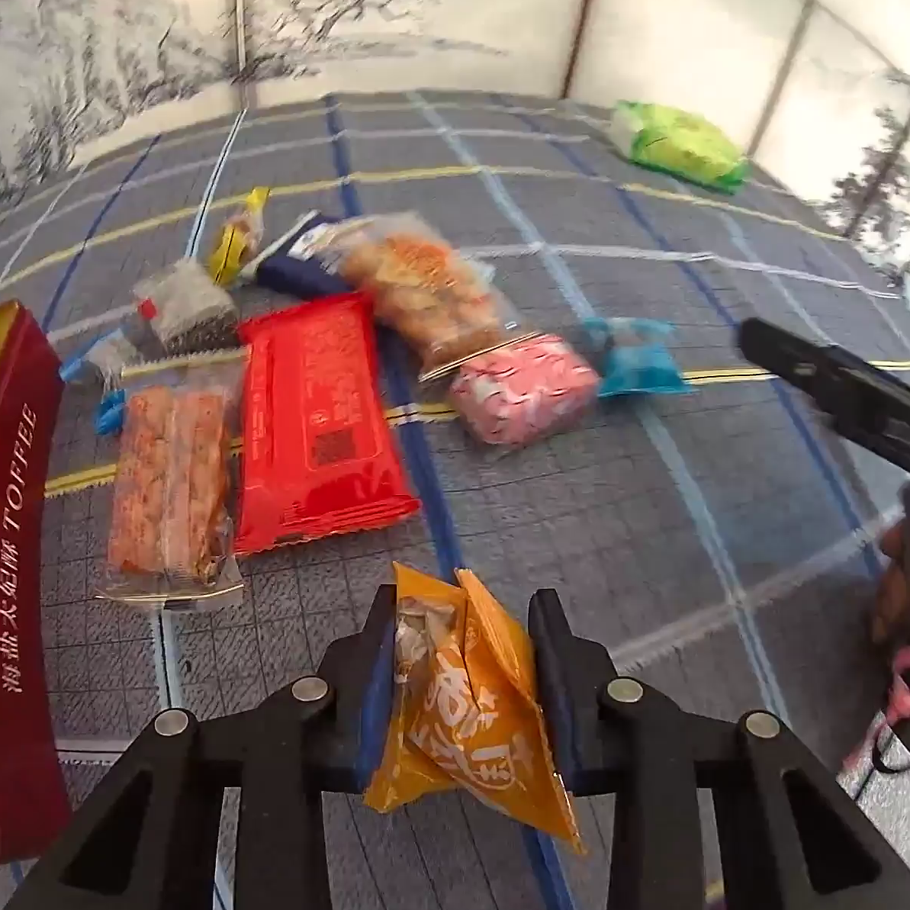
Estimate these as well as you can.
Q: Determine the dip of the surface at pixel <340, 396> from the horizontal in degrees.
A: 7
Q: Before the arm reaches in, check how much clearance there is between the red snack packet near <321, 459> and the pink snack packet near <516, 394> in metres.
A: 0.025
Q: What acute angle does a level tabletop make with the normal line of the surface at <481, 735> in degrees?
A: 80
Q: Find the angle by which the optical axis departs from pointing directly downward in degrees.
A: 33
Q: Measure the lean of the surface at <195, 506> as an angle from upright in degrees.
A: 79
